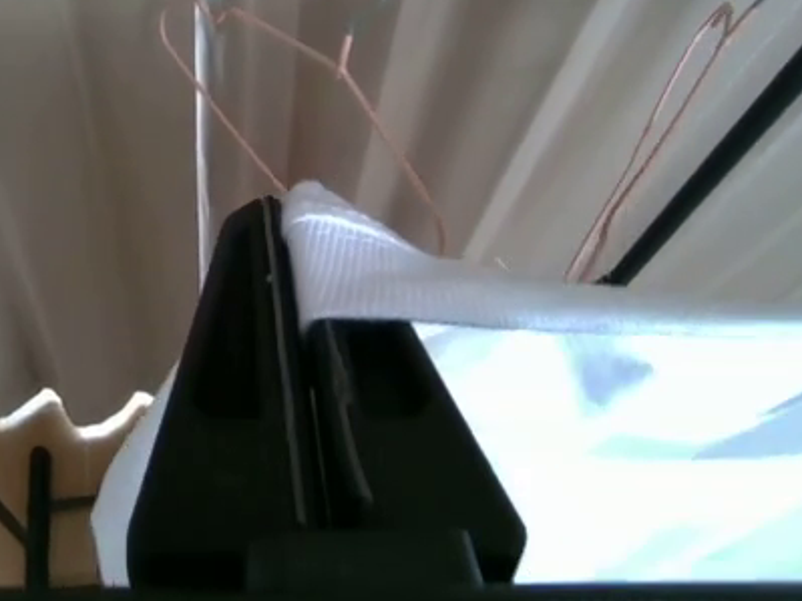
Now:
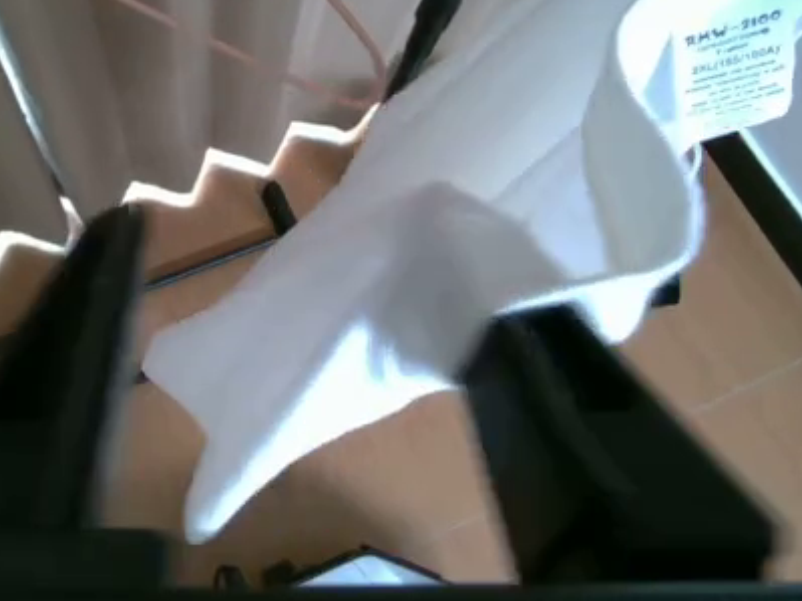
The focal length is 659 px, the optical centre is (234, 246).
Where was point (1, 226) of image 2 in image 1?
[138, 387]
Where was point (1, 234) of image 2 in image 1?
[136, 393]
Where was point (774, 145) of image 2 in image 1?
out of view
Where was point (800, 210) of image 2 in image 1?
out of view
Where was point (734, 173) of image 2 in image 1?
out of view
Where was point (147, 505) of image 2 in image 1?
out of view
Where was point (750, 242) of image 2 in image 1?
out of view
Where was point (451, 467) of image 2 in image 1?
out of view
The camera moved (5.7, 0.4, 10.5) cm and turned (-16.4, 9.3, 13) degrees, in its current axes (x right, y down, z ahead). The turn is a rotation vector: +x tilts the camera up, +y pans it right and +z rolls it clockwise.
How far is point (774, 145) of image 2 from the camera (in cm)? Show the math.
In image 1: out of view, so can't triangulate
Depth by eye: about 137.7 cm
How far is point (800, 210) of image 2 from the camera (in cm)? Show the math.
In image 1: out of view, so can't triangulate
Depth by eye: about 136.8 cm
